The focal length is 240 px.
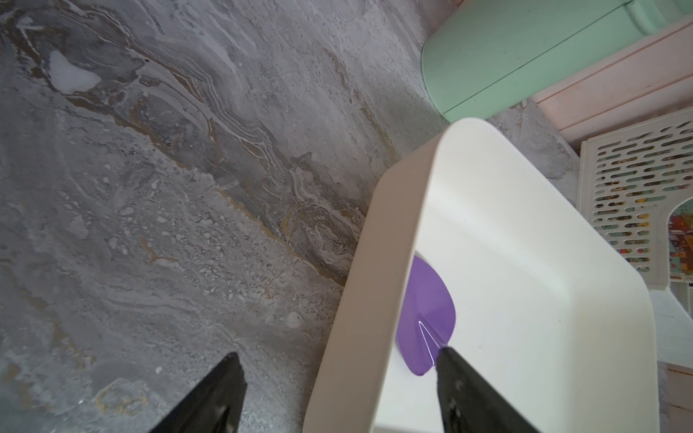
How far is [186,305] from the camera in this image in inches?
5.46

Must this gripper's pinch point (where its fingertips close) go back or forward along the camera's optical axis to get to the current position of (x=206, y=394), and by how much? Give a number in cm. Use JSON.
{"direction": "back", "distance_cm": 2.4}

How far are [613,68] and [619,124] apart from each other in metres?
0.101

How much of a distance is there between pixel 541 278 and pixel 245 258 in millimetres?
335

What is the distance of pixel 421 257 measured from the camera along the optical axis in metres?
0.211

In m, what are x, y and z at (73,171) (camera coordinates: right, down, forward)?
(-0.136, -0.024, 0.123)

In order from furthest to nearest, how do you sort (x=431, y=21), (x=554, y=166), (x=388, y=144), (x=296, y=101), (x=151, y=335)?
(x=554, y=166) > (x=431, y=21) > (x=388, y=144) > (x=296, y=101) > (x=151, y=335)

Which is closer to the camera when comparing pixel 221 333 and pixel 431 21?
pixel 221 333

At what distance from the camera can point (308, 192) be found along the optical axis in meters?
0.179

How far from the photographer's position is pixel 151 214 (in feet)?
0.446

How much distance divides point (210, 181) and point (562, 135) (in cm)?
54.5

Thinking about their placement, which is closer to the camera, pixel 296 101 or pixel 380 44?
pixel 296 101

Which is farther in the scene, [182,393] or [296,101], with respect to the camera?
[296,101]

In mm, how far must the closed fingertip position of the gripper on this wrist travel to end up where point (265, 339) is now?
79

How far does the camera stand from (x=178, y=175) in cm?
14.4

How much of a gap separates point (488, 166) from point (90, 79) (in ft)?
0.849

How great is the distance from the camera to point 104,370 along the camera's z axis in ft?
0.395

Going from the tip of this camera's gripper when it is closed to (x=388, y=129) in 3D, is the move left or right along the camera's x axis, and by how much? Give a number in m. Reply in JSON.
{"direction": "right", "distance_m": 0.043}

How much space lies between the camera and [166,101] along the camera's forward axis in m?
0.145

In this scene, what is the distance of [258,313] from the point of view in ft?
0.508

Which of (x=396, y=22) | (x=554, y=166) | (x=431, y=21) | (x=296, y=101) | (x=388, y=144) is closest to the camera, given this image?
(x=296, y=101)

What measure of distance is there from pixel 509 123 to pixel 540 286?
7.66 inches

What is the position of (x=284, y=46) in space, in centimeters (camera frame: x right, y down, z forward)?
(-4.2, -12.4, 18.4)

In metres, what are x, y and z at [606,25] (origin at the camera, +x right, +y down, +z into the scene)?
(0.165, -0.114, 0.151)

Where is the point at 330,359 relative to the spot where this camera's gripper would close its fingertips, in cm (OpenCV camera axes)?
(-0.7, 2.9, 5.5)

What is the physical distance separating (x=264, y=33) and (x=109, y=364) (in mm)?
213

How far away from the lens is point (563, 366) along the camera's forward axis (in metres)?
0.297
